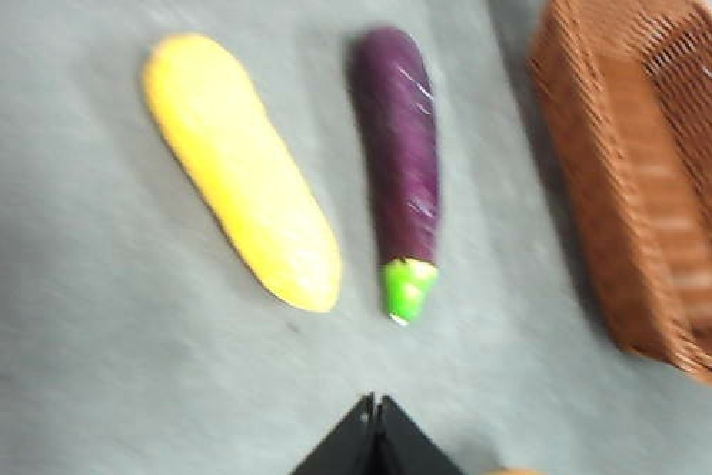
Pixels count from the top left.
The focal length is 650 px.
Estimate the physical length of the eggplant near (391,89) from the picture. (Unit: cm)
It's about 15.2 centimetres long.

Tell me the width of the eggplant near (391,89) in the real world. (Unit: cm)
3.8 centimetres wide.

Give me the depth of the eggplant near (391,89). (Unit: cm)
The depth is 34.3 centimetres.

